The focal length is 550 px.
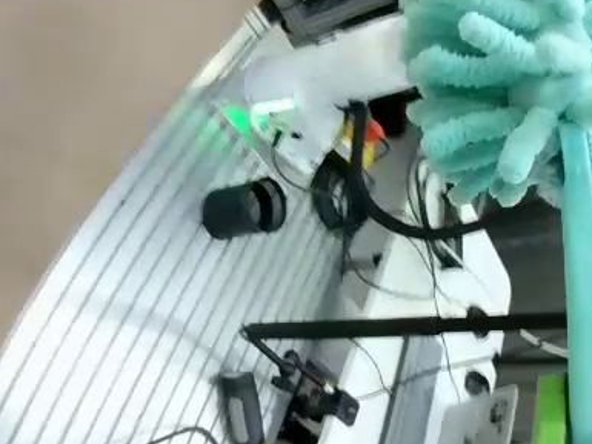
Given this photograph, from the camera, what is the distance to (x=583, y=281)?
11.9 cm

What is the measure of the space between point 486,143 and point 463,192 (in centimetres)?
1.6

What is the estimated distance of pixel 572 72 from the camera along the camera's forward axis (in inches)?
4.91

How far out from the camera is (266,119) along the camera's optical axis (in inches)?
28.49

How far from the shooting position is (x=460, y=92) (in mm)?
146

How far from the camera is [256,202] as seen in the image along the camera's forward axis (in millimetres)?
612

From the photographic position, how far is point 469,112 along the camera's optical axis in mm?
144

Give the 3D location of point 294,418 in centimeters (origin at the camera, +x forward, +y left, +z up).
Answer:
(68.7, 0.5, -25.4)

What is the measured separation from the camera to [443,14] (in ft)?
0.46

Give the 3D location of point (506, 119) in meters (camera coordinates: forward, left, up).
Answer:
(0.136, -0.054, 0.028)

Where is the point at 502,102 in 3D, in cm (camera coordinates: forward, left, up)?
(14.2, -5.5, 3.4)

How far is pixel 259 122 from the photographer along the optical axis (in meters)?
0.72

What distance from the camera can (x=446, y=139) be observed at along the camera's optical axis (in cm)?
14.2
